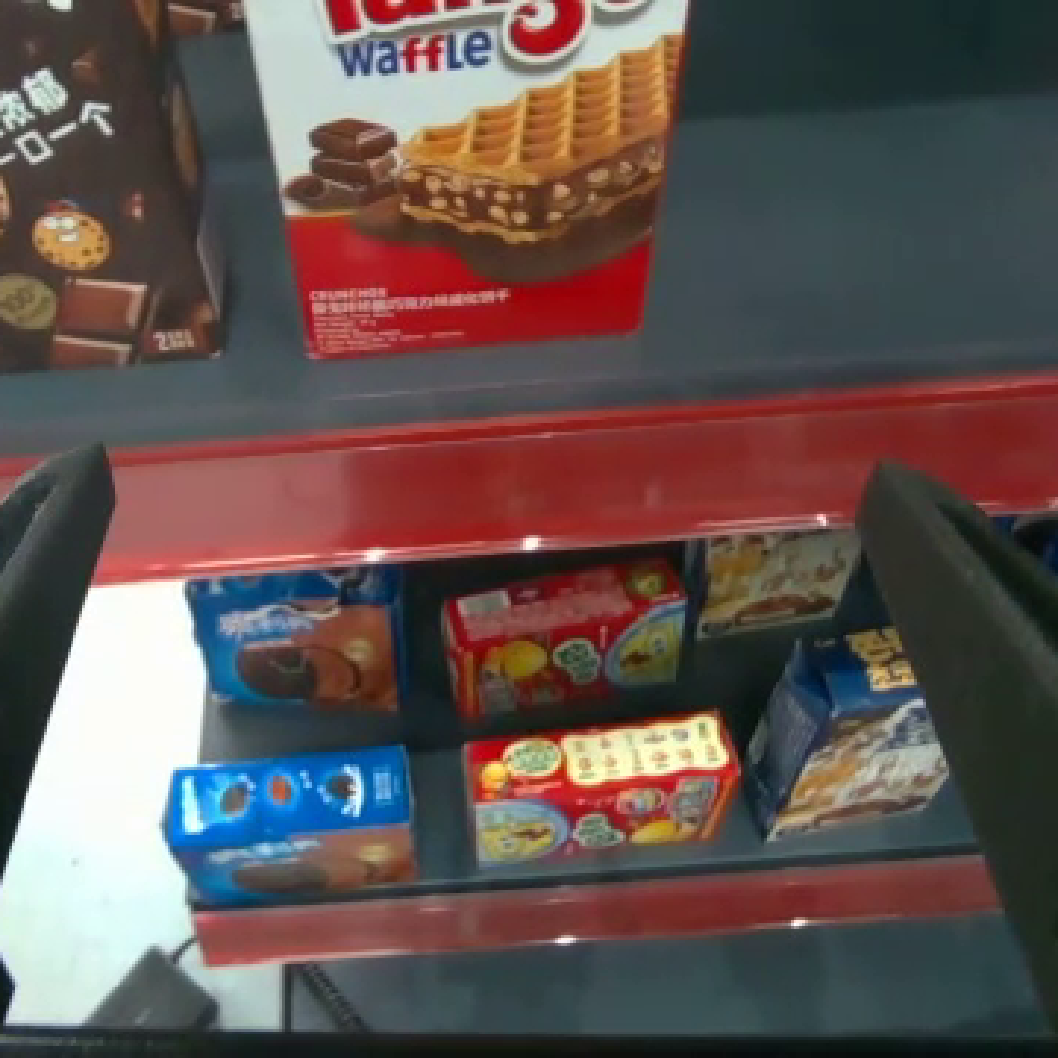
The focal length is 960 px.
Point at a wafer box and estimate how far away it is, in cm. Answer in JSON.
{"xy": [471, 116], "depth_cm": 22.2}
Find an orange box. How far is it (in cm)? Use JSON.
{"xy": [595, 789], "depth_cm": 52.2}
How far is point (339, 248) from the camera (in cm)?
25.1
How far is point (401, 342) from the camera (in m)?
0.274
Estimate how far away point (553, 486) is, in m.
0.264
